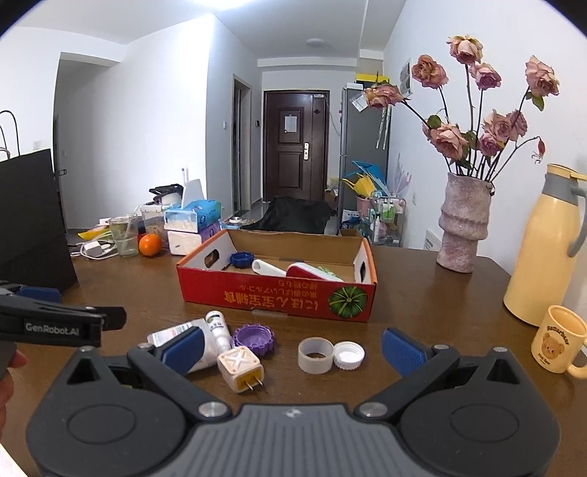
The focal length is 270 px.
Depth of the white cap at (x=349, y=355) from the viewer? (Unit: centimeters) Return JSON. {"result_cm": 33.3}
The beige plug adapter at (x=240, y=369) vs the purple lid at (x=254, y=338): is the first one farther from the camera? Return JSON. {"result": false}
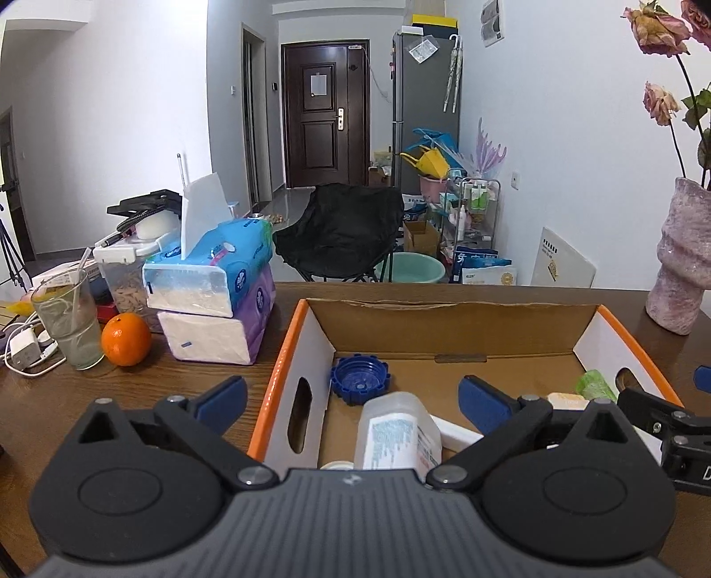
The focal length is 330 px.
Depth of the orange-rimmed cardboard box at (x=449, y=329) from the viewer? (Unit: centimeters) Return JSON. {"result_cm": 32.4}
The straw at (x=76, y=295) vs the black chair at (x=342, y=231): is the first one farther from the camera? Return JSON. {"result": false}
